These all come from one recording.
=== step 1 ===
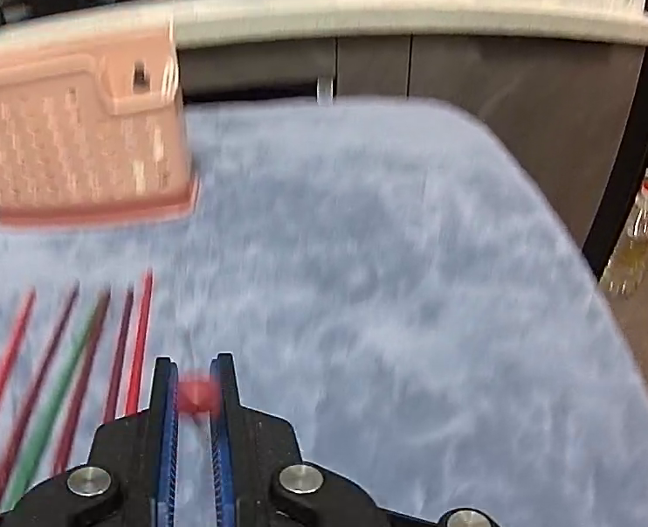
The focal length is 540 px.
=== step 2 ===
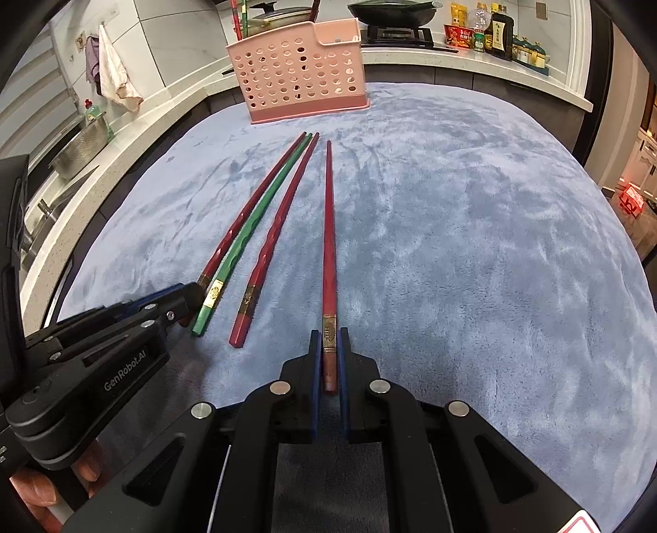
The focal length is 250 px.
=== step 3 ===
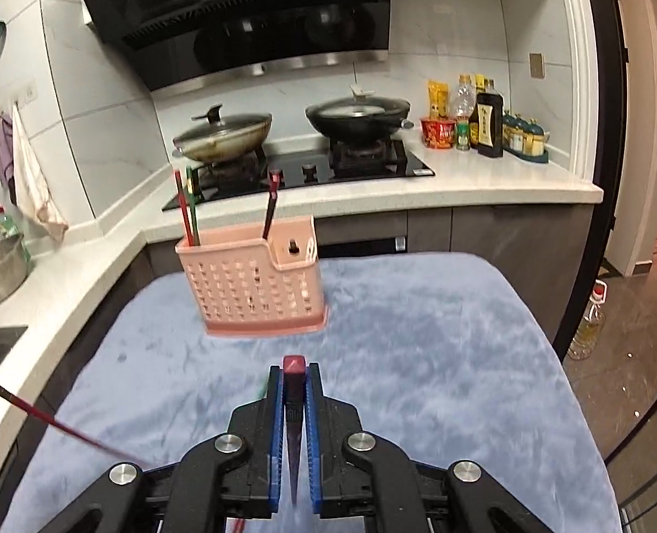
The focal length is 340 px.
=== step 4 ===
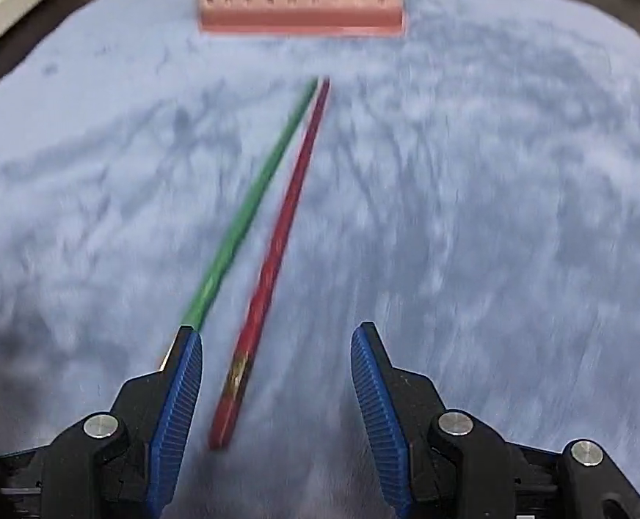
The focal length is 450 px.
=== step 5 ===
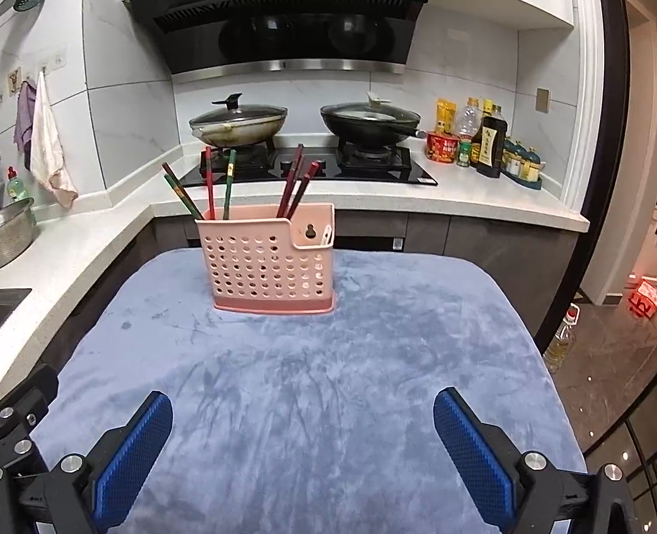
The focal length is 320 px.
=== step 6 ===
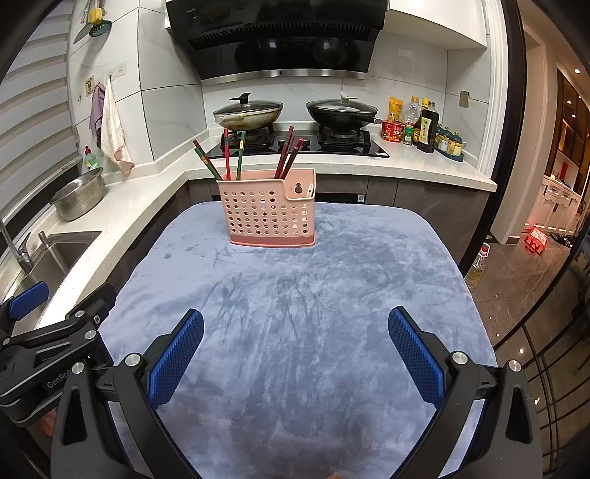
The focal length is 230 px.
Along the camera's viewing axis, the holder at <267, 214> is seventeen inches out.
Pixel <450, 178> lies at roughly twenty-nine inches from the camera.
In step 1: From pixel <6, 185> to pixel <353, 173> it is twelve inches.
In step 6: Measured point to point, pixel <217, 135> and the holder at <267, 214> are forty-three inches apart.
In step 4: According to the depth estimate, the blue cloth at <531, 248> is nine inches from the camera.
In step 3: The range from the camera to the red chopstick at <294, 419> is five inches.
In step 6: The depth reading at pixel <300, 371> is eleven inches.
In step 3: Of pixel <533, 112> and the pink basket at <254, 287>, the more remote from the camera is pixel <533, 112>.
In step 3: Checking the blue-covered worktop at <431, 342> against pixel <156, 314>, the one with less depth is the blue-covered worktop at <431, 342>.
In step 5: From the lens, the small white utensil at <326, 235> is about nineteen inches away.
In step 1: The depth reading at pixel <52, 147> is fifteen inches.
